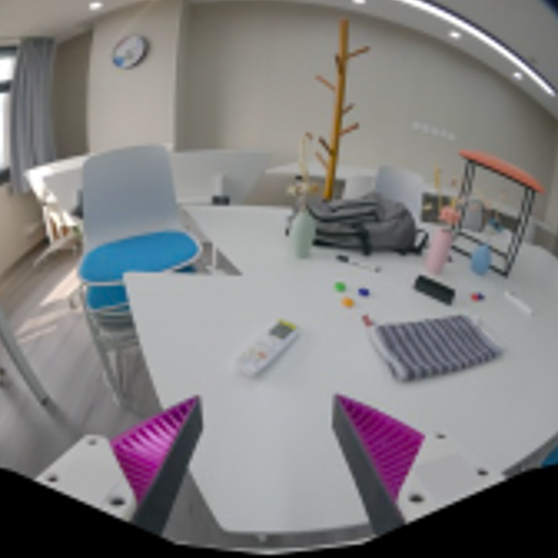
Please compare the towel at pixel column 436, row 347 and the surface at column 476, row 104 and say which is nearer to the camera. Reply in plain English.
That would be the towel at pixel column 436, row 347.
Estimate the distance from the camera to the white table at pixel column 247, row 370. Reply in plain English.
Looks like 18.5 inches.
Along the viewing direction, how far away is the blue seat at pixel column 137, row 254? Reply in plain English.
Estimated at 38.4 inches.
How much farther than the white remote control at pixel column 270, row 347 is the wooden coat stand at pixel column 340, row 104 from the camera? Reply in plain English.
The wooden coat stand at pixel column 340, row 104 is farther by 28.7 inches.
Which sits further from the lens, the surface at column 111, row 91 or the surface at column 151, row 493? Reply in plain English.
The surface at column 111, row 91.
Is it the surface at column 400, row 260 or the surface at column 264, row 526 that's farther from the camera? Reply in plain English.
Probably the surface at column 400, row 260.
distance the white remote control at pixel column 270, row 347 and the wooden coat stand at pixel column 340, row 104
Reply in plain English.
approx 50.7 inches
